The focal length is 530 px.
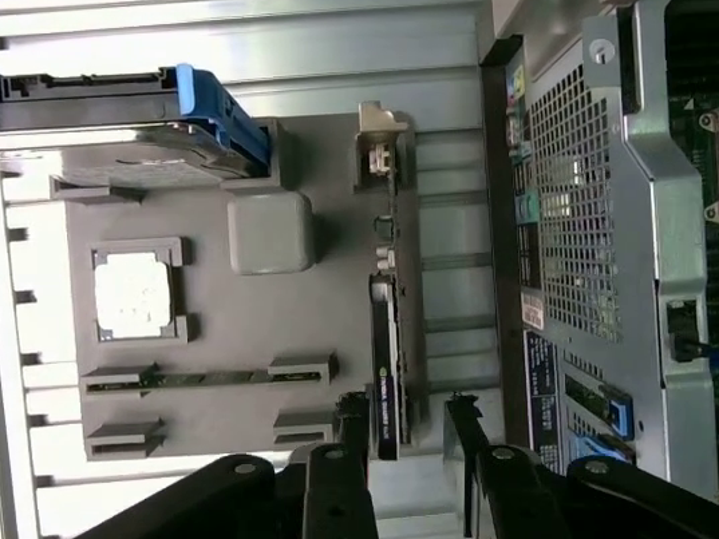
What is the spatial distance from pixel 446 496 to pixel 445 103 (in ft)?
0.830

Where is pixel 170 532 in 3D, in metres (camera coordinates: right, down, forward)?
(-0.029, 0.041, 0.083)

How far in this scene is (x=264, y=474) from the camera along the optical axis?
3.92 inches

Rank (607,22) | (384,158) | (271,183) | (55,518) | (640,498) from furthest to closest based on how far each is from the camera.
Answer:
(55,518)
(271,183)
(384,158)
(607,22)
(640,498)

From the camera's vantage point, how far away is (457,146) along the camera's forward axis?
0.330 metres

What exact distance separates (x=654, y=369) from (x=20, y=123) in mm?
226

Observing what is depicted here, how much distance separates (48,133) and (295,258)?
0.304 ft

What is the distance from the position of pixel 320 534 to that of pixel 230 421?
10.80 inches

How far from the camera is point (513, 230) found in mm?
315

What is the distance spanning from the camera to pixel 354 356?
13.09 inches

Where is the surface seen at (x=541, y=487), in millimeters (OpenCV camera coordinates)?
(32, 38, 92)

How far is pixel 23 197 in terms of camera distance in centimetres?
33.9

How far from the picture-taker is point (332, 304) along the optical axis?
0.331 metres

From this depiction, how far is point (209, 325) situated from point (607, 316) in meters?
0.231

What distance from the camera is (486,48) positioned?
295 millimetres

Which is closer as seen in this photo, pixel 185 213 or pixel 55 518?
pixel 185 213

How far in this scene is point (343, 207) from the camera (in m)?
0.327

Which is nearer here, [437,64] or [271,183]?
[271,183]

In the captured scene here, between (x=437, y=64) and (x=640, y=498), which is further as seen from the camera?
(x=437, y=64)

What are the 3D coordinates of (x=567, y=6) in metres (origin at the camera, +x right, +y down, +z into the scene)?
(0.105, -0.134, 0.259)

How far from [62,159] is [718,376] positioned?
37.0 centimetres

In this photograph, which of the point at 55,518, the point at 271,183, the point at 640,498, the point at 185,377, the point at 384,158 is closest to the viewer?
the point at 640,498

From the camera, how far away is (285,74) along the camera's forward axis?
1.087 feet
